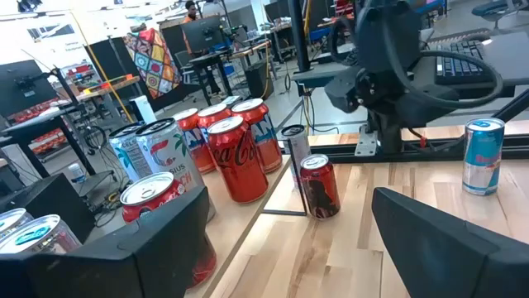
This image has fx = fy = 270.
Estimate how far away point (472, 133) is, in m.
0.452
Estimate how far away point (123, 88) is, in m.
3.871
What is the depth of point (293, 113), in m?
3.663
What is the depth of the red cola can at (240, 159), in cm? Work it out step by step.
Physical size ~ 6.0 cm
Edges: (218, 167), (257, 153)
Size in the image = sqrt((257 - 218)**2 + (167 - 153)**2) = 41 px
Depth = focal length * physical size / size in the image = 270 * 6.0 / 41 = 39.5 cm
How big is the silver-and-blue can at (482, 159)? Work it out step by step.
Physical size ~ 14.0 cm
Edges: (481, 195), (485, 119)
Size in the image = sqrt((485 - 481)**2 + (195 - 119)**2) = 76 px
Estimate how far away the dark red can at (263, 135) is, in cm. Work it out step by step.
Physical size ~ 12.9 cm
Edges: (244, 101), (280, 165)
Size in the image = sqrt((280 - 244)**2 + (165 - 101)**2) = 73 px
Depth = focal length * physical size / size in the image = 270 * 12.9 / 73 = 47.7 cm
